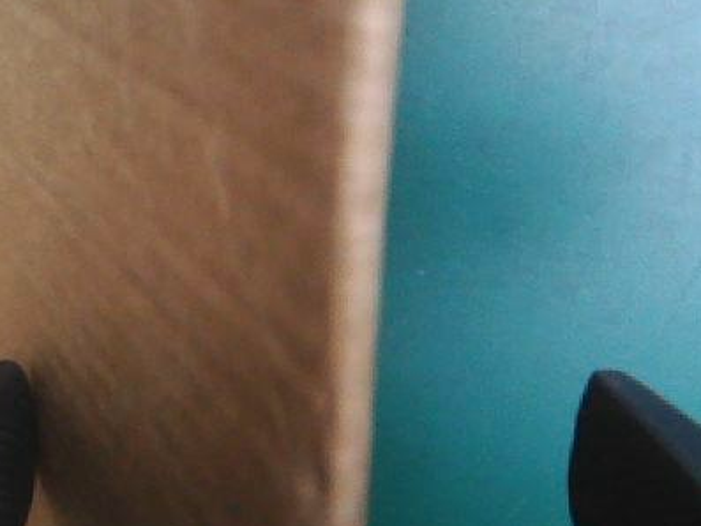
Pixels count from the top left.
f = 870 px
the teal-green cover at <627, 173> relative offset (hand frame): Right: 6.0 centimetres, up: 2.0 centimetres and forward: 5.0 centimetres.
